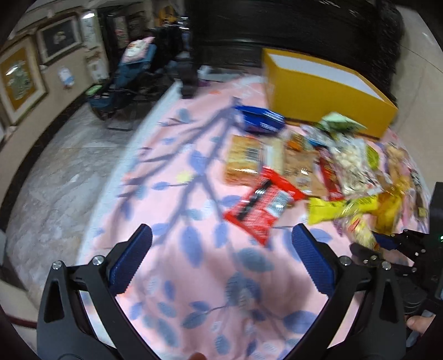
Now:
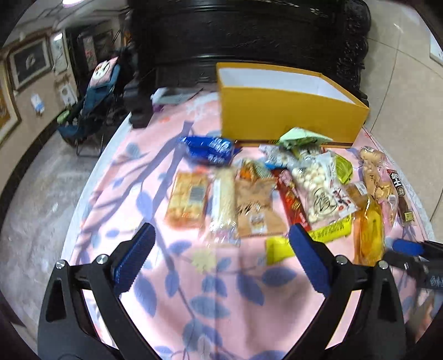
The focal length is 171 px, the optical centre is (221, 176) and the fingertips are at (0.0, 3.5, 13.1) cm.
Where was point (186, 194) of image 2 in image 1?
[242, 153]
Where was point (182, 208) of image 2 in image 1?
[239, 164]
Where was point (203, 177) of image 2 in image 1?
[256, 141]
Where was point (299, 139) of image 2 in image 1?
[339, 123]
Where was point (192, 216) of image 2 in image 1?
[249, 171]
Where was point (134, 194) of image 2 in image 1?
[186, 152]
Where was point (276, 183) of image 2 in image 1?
[317, 157]
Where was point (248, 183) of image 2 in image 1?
[295, 153]
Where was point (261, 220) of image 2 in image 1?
[307, 183]
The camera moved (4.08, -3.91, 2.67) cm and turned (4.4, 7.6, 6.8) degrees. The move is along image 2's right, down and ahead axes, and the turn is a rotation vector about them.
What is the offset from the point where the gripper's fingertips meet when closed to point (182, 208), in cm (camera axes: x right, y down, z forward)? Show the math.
Same point in image 1: (239, 164)
Lens distortion: small
Without the rotation = (239, 164) rotated by (-4.4, -7.6, -6.8) degrees = (216, 176)
Shift in x = 216 - 182 = 34 px
Pixels from centre = 216 - 221 = -5 px
Depth = (focal length · move right - pixels from centre · move ahead) / shift = (171 · 4.08 - (-5) · 2.67) / 34 = (697.68 - (-13.35)) / 34 = 711.03 / 34 = 20.9 cm
Right of the camera ≈ -4.9 cm
Down from the camera ≈ 4.1 cm
Offset = (right, down, depth) - fingertips = (-4.9, 4.1, 20.9) - (0.0, 3.5, 13.1) = (-4.9, 0.6, 7.8) cm
Would the fingertips close on that exact spot? no
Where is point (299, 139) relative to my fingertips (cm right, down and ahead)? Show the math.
Same point in image 1: (339, 123)
Lens distortion: too large to triangulate
Depth by eye ≈ 24.7 cm
Right of the camera ≈ 12.6 cm
Down from the camera ≈ -5.8 cm
Offset = (right, down, depth) - fingertips = (12.6, -5.8, 24.7) - (0.0, 3.5, 13.1) = (12.6, -9.3, 11.6) cm
Would the fingertips close on that exact spot? no
